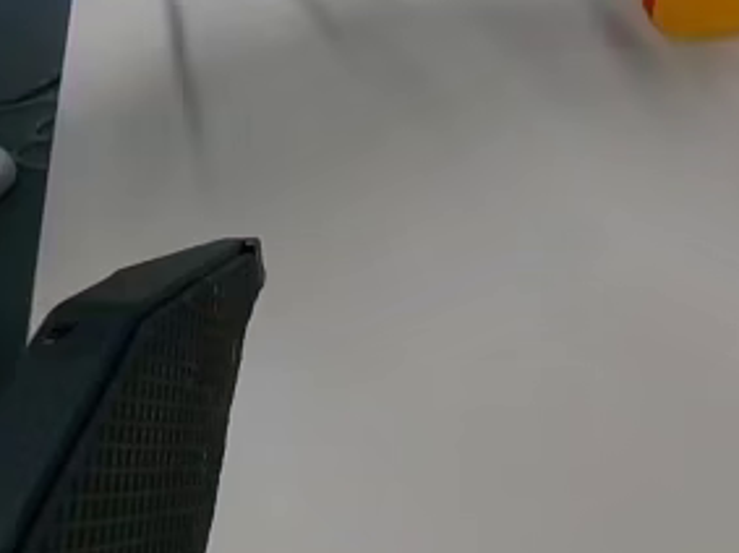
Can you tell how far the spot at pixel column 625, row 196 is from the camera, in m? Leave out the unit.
0.335

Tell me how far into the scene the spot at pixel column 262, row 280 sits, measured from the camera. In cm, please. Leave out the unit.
10.8

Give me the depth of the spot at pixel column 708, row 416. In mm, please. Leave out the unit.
273

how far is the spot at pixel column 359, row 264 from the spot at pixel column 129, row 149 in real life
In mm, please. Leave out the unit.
101

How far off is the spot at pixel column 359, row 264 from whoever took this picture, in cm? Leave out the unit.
32.4

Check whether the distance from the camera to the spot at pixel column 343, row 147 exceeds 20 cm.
Yes.

